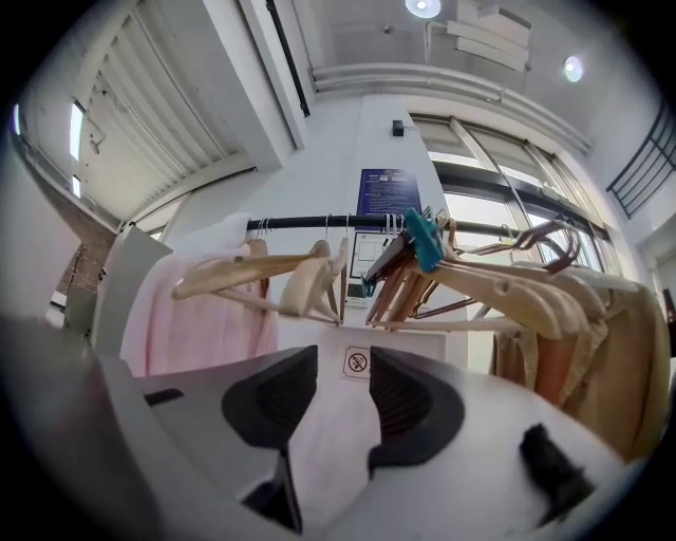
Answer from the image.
Operator: Give the 3D distance separating the point at (222, 216) and the point at (389, 386).
Robot: Around 1.374 m.
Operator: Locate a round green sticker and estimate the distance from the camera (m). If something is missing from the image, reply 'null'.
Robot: null
